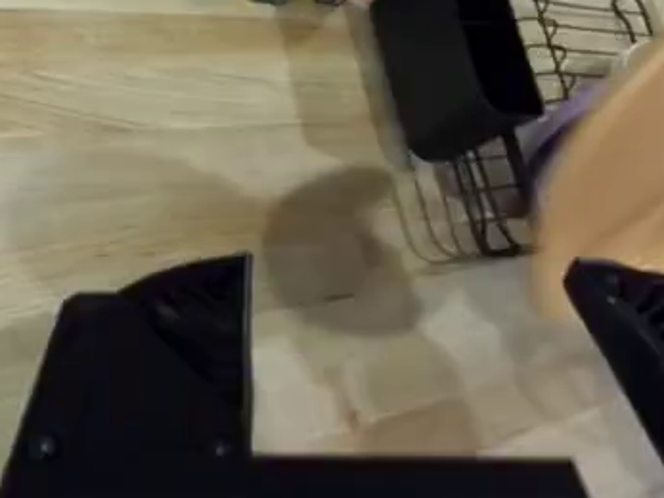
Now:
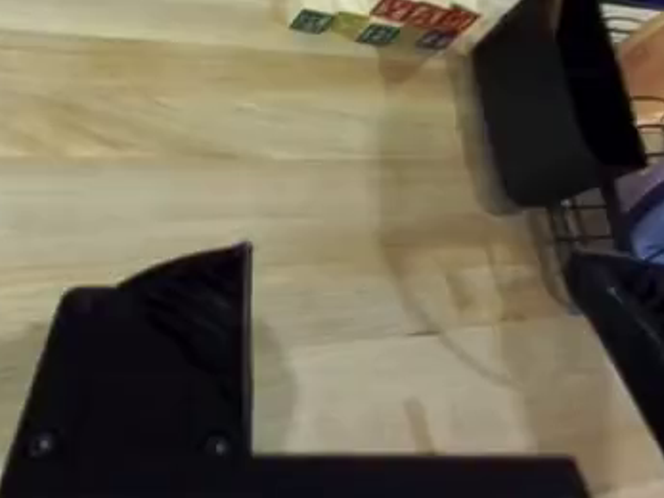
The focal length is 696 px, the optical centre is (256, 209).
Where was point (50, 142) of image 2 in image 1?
out of view
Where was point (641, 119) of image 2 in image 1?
[538, 67]
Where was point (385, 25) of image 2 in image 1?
out of view
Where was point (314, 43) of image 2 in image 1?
[208, 4]
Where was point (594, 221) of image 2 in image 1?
[497, 171]
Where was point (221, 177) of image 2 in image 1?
[117, 152]
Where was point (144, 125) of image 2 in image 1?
[29, 102]
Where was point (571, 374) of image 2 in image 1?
[483, 323]
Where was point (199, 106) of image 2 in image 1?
[89, 78]
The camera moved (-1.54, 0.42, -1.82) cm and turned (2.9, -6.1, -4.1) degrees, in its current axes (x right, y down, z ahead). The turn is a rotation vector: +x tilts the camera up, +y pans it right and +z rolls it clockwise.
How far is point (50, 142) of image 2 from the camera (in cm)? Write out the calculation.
Same point in image 1: out of view, so can't triangulate
Estimated depth ≈ 45.4 cm
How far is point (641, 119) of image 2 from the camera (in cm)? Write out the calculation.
Same point in image 1: (538, 67)
Lens distortion: small
With the camera's turn undone = (538, 67) rotated by (-2.9, 6.1, 4.1) degrees = (634, 121)
Shift in x = 634 - 641 = -7 px, too small to triangulate
Estimated depth ≈ 66.9 cm
